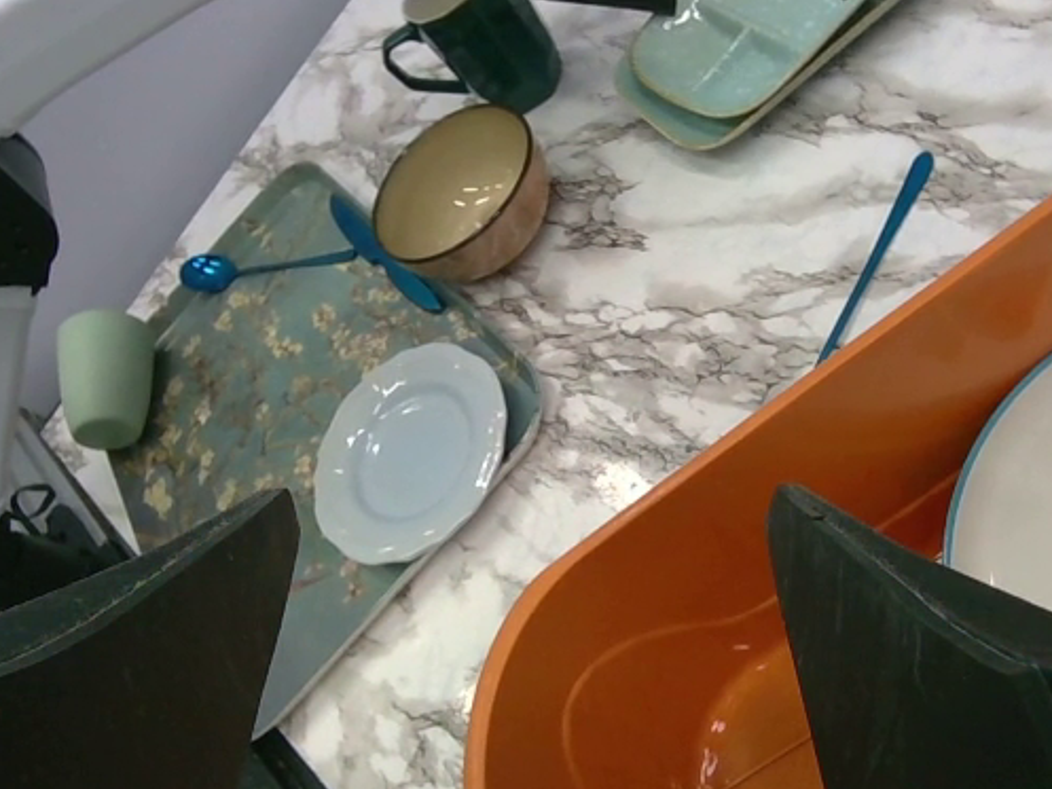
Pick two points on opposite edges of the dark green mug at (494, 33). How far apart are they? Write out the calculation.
True span ≈ 11.3 cm
Opposite edges: (405, 13), (554, 47)
Apparent span = √((554 − 405)² + (47 − 13)²) = 153 px
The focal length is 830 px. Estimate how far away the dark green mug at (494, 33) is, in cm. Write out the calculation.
Distance from the camera = focal length × true span ÷ apparent span = 830 × 11.3 ÷ 153 = 61.3 cm
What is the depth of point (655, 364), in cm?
48.8
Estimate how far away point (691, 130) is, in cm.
52.0
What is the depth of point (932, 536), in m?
0.334
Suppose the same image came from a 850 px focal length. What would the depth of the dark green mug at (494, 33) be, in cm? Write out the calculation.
Distance from the camera = focal length × true span ÷ apparent span = 850 × 11.3 ÷ 153 = 62.8 cm
